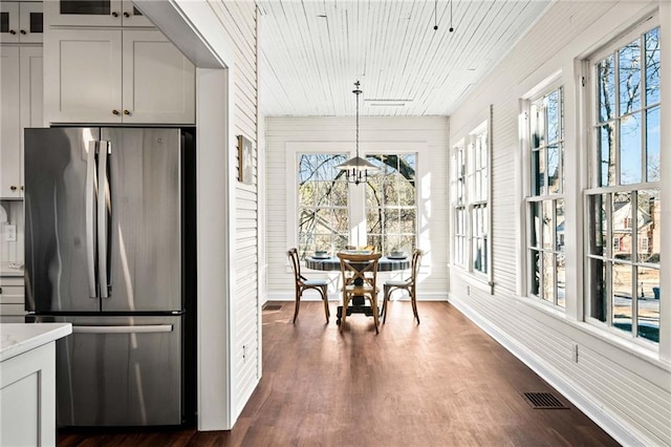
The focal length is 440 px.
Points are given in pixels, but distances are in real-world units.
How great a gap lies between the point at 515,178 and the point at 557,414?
2.22 metres

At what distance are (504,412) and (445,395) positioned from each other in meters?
0.46

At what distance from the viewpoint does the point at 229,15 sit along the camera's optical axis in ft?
9.14

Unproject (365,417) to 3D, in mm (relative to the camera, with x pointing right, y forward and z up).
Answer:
(197, 2891, -1278)

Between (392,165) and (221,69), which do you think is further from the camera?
(392,165)

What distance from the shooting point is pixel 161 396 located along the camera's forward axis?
8.80 ft

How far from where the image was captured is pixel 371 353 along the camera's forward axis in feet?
14.1

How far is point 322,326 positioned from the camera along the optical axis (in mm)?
5410

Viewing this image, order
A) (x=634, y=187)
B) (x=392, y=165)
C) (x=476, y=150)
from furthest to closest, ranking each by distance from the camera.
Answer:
(x=392, y=165), (x=476, y=150), (x=634, y=187)

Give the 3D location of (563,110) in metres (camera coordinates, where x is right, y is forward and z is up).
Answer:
(1.76, 3.38, 0.87)

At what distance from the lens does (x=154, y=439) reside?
8.53ft

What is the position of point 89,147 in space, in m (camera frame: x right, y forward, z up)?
(-1.47, 2.62, 0.46)

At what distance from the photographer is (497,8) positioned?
350cm

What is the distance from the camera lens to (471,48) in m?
4.36

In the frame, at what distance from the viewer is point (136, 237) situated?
2.67m

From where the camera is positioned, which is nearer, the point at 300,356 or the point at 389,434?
the point at 389,434

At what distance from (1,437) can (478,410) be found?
105 inches

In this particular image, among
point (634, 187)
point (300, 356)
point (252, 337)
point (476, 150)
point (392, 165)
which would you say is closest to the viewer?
point (634, 187)

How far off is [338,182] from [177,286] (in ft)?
15.8

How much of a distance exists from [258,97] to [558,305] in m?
2.98

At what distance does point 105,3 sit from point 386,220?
5.23 metres

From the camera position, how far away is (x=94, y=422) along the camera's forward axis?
2.67 m

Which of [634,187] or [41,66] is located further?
[41,66]
